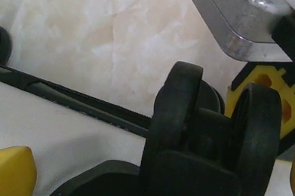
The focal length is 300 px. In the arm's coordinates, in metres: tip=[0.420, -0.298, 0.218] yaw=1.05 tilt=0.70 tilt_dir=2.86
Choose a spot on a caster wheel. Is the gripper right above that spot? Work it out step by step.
Caster wheel: pixel (184, 114)
Going straight down, the gripper lands at: (165, 162)
Gap right in the picture ≈ 0.006 m
Gap up in the picture ≈ 0.016 m
Picture right, in the arm's axes = (cos(yaw), sin(yaw)) = (cos(1.05), sin(1.05)) = (0.498, 0.867)
Picture up, in the arm's axes = (-sin(yaw), cos(yaw)) = (-0.867, 0.498)
Move = gap right * picture right + gap up * picture up = 0.006 * (0.498, 0.867) + 0.016 * (-0.867, 0.498) = (-0.011, 0.013) m
Target = tip + move = (0.420, -0.298) + (-0.011, 0.013) = (0.409, -0.285) m
Length of the move = sqrt((-0.011)^2 + 0.013^2) = 0.017 m
Lined up (within 0.02 m)? 0.017 < 0.02, so yes
